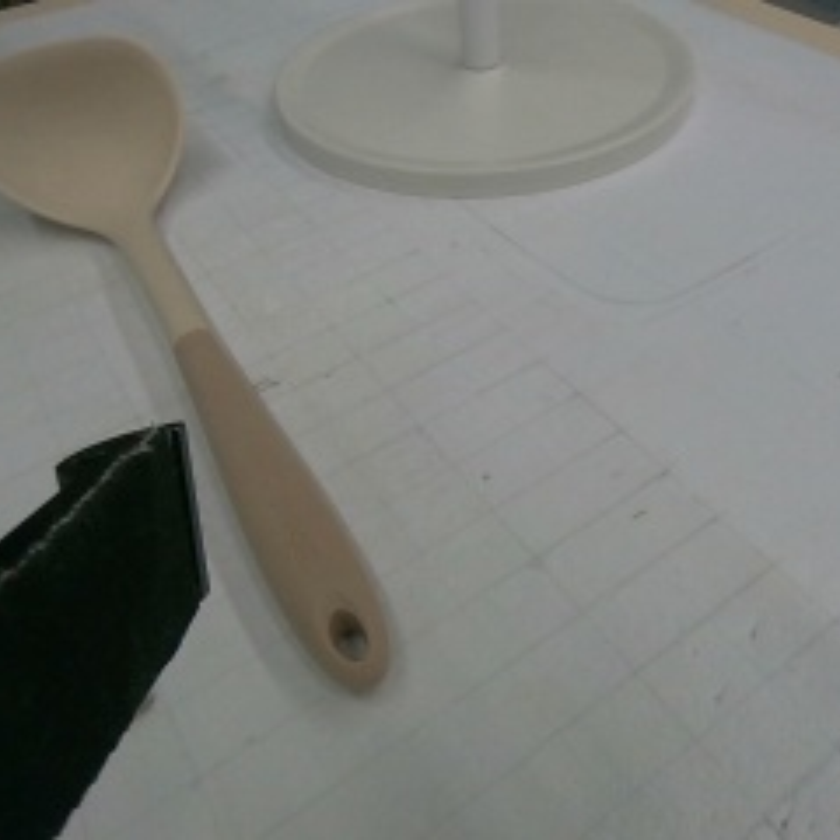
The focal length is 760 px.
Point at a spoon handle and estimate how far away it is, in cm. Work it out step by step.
Location: (306, 551)
Endpoints: (222, 475), (289, 437)
Apparent span = sqrt((289 - 222)^2 + (475 - 437)^2) = 77 px
Actual span ≈ 2.1 cm
Depth = focal length * actual span / apparent span = 760 * 2.1 / 77 = 20.7 cm
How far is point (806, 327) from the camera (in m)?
0.252
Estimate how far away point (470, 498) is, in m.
0.213
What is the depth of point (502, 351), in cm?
25.4
